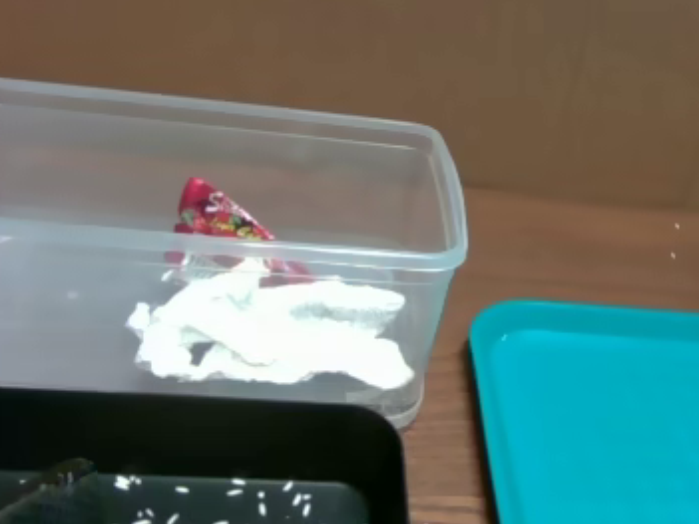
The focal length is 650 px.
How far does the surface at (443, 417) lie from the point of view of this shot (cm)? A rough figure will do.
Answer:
around 34 centimetres
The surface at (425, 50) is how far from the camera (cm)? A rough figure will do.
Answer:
around 55 centimetres
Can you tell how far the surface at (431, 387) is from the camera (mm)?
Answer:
around 364 millimetres
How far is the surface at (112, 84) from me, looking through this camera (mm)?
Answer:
around 587 millimetres
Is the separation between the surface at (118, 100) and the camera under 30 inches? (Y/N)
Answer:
Y
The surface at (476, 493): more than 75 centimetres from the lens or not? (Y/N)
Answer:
N
